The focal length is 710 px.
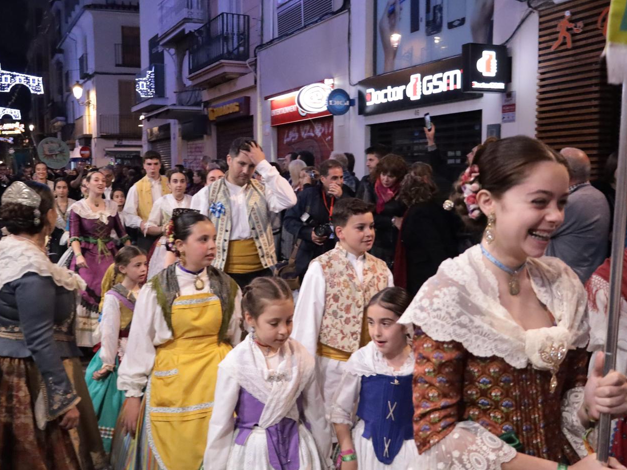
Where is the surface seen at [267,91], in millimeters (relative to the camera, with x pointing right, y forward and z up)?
(-1098, 16681, 3378)

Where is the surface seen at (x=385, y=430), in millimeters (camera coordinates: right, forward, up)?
(327, 3180, -885)

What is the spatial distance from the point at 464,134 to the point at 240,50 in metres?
9.17

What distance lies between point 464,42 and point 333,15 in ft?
12.5

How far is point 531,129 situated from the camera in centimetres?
932

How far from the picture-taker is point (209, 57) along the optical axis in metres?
19.2

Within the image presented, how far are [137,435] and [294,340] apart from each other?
3.60ft

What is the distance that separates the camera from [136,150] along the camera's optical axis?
3334cm

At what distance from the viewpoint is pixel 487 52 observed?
9448 millimetres

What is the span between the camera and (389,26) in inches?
493

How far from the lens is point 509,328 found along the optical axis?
1932 mm

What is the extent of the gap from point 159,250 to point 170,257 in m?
1.11

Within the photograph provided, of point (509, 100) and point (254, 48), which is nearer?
point (509, 100)

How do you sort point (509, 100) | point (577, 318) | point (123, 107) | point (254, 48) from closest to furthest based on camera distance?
point (577, 318) → point (509, 100) → point (254, 48) → point (123, 107)

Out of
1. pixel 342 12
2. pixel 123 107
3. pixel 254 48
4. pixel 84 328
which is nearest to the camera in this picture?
pixel 84 328

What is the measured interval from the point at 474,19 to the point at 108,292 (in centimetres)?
778

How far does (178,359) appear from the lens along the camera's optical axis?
3.71 metres

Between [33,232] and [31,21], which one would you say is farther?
[31,21]

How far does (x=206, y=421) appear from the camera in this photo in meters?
3.67

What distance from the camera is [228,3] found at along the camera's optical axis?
1915cm

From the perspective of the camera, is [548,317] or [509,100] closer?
[548,317]

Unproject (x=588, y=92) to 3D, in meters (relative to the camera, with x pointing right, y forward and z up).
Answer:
(3.20, 8.27, 1.66)

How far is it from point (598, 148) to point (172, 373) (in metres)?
6.26
